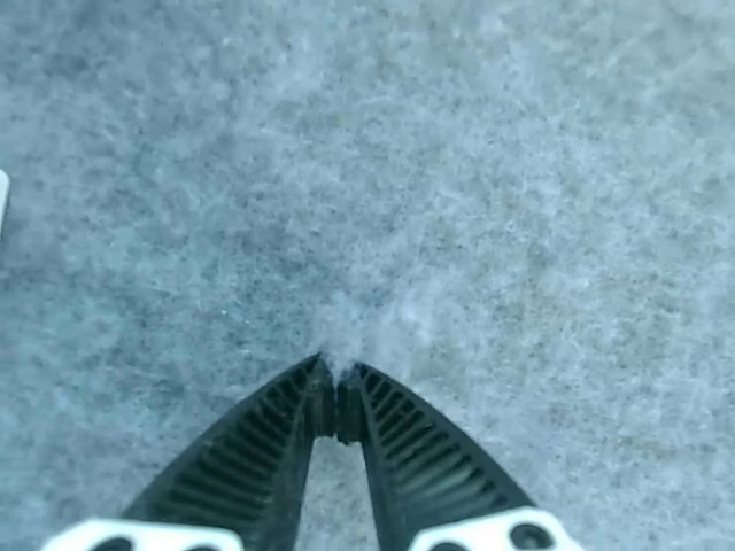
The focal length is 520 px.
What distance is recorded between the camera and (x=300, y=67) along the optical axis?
13.3 centimetres

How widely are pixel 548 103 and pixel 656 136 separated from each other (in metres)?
0.031

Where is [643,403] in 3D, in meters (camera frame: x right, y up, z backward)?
(0.069, -0.033, -0.136)

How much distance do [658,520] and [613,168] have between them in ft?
0.305

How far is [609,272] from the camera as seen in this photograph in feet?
0.449

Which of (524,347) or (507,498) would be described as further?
(524,347)

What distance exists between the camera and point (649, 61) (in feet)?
0.464

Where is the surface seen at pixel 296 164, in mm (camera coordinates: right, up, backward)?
(-21, 28, -131)

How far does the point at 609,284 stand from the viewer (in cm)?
13.7

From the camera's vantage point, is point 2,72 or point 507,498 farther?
point 2,72

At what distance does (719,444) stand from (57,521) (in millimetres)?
168

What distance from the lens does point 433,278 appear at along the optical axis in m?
0.132

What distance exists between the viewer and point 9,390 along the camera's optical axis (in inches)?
4.87

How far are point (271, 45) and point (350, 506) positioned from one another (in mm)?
117

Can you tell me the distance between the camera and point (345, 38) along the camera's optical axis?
0.441 ft

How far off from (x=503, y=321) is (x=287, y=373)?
0.184 ft

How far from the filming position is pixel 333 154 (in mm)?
132

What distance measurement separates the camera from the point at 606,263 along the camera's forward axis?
13.7 centimetres

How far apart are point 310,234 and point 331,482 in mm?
61

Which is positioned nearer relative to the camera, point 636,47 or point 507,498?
point 507,498

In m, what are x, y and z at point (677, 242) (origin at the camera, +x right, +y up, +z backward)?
(0.079, 0.009, -0.139)
